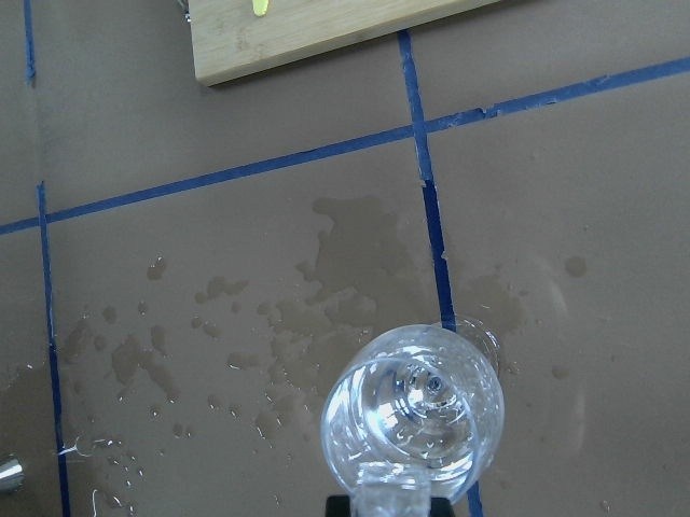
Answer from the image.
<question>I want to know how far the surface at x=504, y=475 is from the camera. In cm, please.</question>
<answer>36.2</answer>
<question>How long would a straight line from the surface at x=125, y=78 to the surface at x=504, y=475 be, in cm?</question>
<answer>49.2</answer>
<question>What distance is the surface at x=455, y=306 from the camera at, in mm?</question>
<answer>379</answer>
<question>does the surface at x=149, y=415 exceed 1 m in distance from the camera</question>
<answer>no</answer>
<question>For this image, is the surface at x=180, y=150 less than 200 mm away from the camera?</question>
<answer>no</answer>
